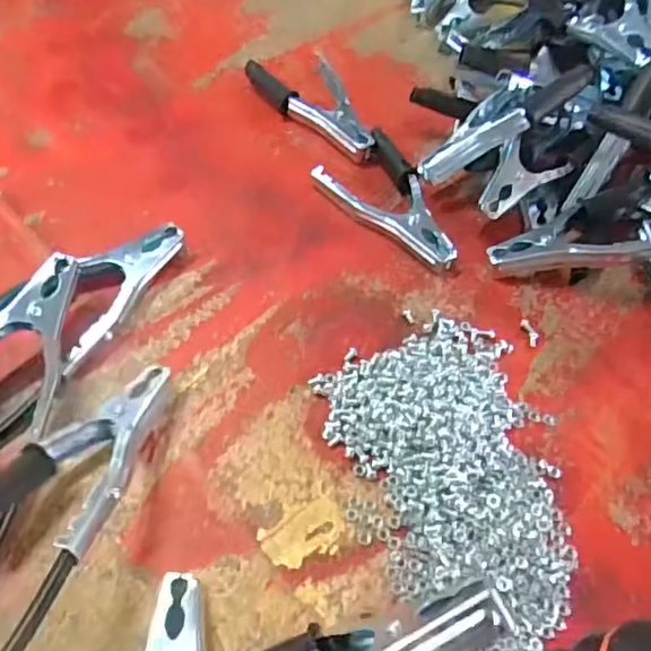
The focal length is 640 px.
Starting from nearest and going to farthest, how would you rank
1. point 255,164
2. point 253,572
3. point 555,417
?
point 253,572
point 555,417
point 255,164

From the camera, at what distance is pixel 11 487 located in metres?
0.362

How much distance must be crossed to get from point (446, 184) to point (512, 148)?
67 millimetres

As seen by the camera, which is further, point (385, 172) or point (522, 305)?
point (385, 172)

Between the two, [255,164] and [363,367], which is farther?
[255,164]

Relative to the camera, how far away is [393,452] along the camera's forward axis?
413 mm

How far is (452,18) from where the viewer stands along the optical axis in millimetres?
673

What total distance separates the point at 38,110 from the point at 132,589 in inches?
16.72

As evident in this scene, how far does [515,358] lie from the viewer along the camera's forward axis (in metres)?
0.474

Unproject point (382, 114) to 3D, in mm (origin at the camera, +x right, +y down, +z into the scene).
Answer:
(53, -195, 590)

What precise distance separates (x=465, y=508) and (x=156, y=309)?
0.840 feet

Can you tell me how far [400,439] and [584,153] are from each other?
0.302 meters

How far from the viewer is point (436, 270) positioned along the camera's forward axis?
1.671 feet

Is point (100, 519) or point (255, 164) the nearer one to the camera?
point (100, 519)

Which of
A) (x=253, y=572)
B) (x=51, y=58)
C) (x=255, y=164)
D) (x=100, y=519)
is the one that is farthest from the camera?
(x=51, y=58)

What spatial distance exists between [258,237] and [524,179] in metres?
0.221

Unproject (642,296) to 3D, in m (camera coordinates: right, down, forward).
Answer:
(0.254, -0.023, 0.512)

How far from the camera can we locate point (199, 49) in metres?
0.639

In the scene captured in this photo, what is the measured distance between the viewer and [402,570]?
382 mm

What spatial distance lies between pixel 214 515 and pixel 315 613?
3.28 inches

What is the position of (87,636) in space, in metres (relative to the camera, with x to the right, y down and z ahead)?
(-0.132, 0.173, 0.354)

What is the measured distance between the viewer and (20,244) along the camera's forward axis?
49.5 cm

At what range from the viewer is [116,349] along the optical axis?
1.476ft
